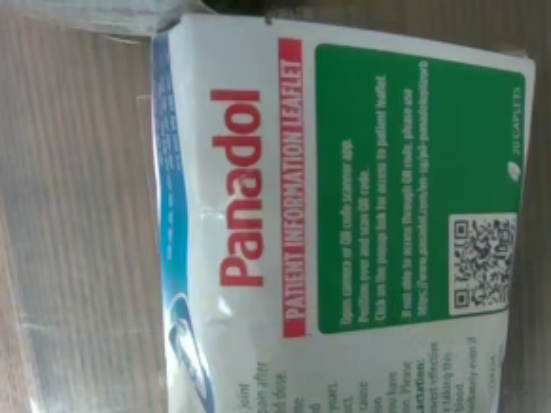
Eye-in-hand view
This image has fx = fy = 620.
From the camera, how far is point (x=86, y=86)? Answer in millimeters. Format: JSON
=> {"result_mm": 122}
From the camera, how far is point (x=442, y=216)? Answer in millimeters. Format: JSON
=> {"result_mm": 81}
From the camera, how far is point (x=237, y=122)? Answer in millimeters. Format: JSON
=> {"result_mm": 76}
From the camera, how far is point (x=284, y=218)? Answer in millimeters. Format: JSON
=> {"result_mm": 77}
